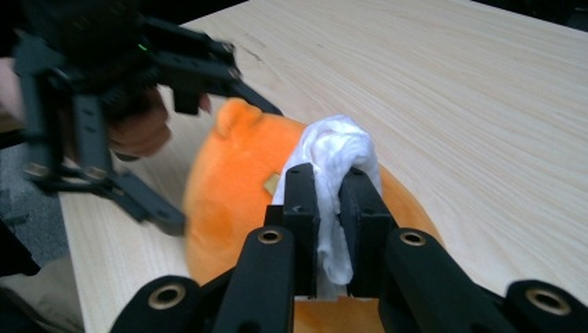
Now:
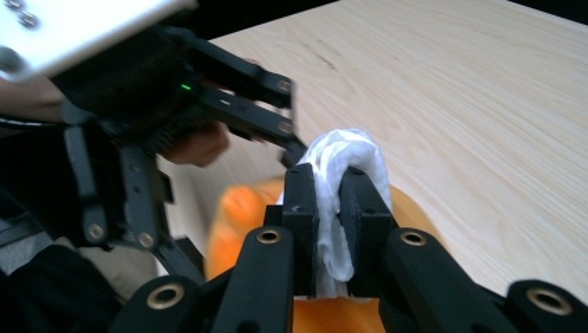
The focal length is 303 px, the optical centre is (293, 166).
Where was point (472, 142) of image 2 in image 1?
[389, 116]
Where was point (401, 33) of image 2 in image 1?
[324, 22]
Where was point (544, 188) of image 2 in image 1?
[452, 151]
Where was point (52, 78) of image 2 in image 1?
moved
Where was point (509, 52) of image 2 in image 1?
[421, 32]
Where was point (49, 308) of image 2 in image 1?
out of view
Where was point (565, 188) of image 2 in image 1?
[469, 148]
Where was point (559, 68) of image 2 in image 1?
[463, 44]
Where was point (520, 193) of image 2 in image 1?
[432, 158]
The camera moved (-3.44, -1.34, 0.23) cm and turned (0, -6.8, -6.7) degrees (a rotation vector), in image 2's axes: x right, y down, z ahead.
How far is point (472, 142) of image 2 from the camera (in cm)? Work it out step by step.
Same point in image 1: (389, 116)
Lens distortion: small
Corrected for the turn = (389, 116) rotated by (0, 6.8, 6.7) degrees = (436, 128)
Disparity in x = 436 - 472 = -36 px
Pixels from centre = 436 - 293 = 143 px
Depth = (focal length * move right - pixels from centre * move ahead) / disparity = (303 * (-3.44) - 143 * 0.23) / (-36) = (-1042.32 - 32.89) / (-36) = -1075.21 / (-36) = 29.9 cm
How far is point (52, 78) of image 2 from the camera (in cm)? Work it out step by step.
Same point in image 1: it moved, so can't triangulate
Depth ~ 10.2 cm
